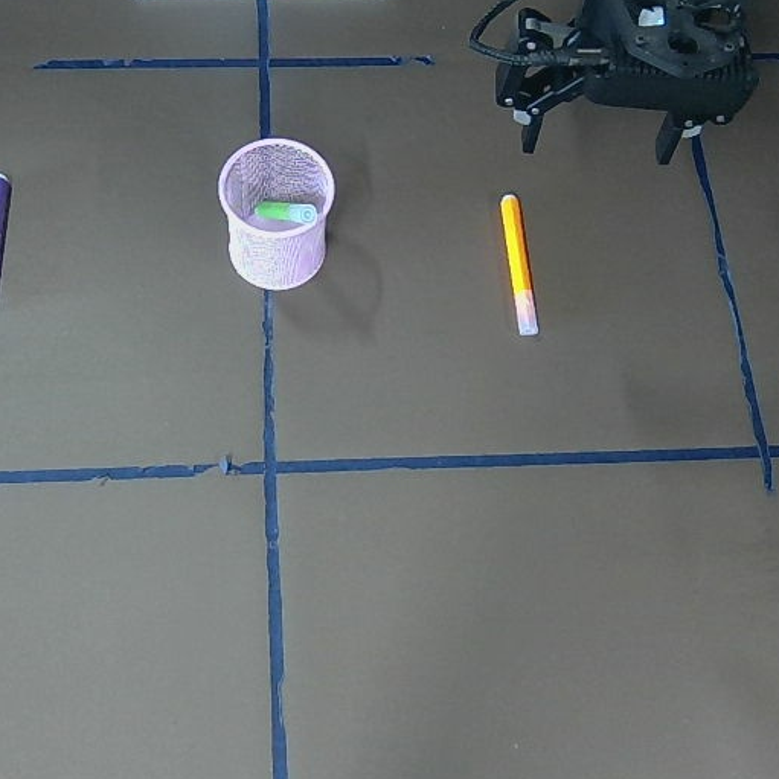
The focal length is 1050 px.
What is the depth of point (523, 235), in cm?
92.1
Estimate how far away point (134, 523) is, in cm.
81.2
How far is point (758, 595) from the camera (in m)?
0.811
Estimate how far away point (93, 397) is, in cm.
85.2
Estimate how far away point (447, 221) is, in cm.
93.2
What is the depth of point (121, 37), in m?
1.007
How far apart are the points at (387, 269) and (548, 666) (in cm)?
35.0
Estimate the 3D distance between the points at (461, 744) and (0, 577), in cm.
36.2
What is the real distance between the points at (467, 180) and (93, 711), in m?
0.543
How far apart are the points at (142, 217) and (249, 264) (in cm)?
11.3
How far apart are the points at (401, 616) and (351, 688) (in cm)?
6.4
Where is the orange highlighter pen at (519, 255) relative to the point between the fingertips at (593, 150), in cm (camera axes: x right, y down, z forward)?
-1.9, 5.6, 19.2
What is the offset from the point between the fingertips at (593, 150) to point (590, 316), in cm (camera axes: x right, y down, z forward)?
4.2, 10.9, 18.5
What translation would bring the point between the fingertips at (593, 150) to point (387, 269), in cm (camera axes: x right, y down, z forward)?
-13.3, 6.8, 19.0
